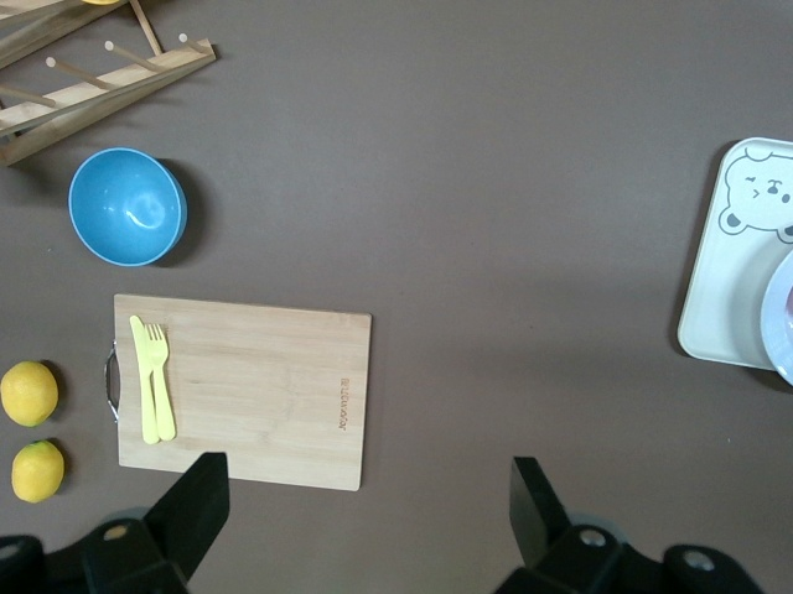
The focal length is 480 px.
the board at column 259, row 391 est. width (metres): 0.32
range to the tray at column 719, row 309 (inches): 23
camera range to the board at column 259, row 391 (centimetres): 62
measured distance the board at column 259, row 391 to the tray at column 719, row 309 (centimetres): 58
